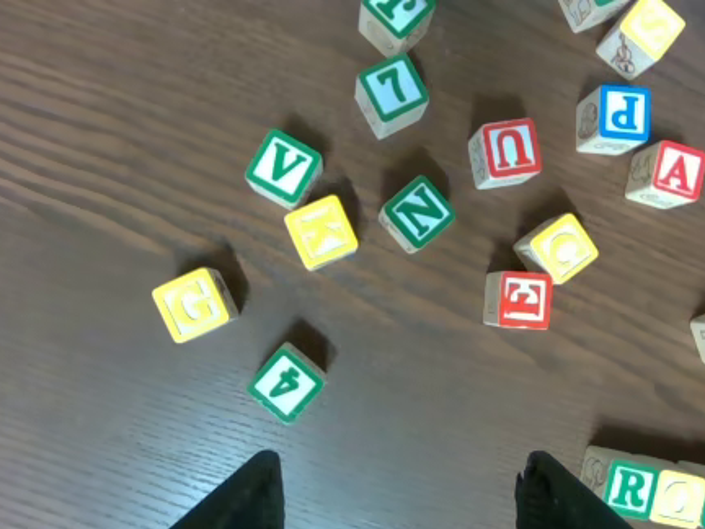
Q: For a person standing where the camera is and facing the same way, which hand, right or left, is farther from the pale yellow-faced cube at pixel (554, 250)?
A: Left.
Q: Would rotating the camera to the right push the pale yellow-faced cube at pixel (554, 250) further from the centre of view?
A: No.
